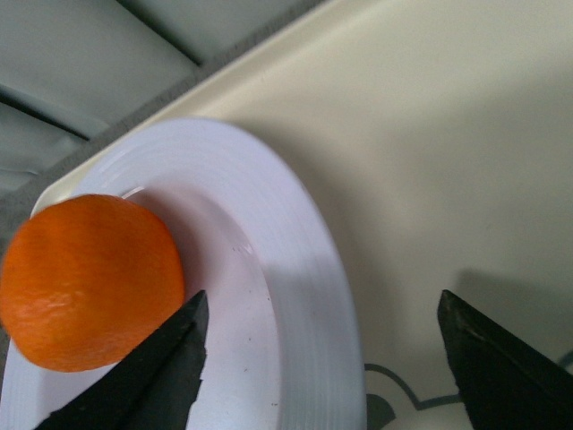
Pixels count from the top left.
pixel column 530, row 297 range from camera ... 98 mm
pixel column 204, row 262 z distance from camera ... 174 mm
pixel column 403, row 384 depth estimate ... 112 mm
z offset pixel column 373, row 169 from pixel column 532, row 278 ... 37 mm
